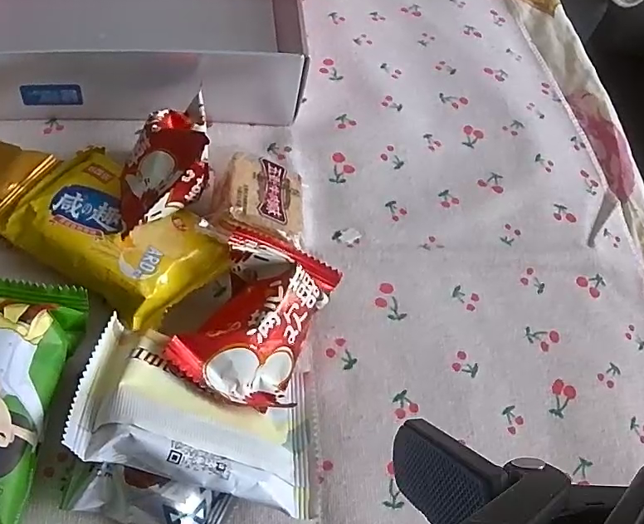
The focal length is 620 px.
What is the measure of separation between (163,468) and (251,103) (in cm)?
18.5

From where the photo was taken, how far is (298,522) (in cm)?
20.2

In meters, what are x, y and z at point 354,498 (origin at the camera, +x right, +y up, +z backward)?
(0.014, -0.084, -0.212)

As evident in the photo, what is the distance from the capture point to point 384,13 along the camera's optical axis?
1.272 ft

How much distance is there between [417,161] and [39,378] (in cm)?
21.2

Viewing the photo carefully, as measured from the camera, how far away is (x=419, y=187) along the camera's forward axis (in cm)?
30.3

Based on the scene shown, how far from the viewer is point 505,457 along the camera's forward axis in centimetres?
23.0

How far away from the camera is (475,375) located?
249 mm

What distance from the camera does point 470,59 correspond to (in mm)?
374

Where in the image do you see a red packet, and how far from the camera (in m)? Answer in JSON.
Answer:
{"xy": [260, 335], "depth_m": 0.210}

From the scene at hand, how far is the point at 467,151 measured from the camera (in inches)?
12.80

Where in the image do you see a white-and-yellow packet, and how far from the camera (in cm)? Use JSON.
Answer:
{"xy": [193, 418], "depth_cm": 19.0}

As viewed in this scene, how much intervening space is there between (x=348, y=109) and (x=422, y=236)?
85 mm

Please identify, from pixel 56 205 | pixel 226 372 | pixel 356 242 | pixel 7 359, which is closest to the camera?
pixel 7 359

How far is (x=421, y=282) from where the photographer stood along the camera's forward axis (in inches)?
10.64

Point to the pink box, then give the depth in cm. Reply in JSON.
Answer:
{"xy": [69, 90], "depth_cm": 27.3}

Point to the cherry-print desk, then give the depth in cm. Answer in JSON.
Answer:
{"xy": [442, 203], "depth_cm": 29.9}

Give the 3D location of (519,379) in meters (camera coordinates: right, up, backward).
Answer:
(0.086, -0.048, -0.252)

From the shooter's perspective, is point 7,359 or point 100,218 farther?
point 100,218

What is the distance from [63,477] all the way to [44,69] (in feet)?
0.61

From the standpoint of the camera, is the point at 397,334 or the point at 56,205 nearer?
the point at 56,205
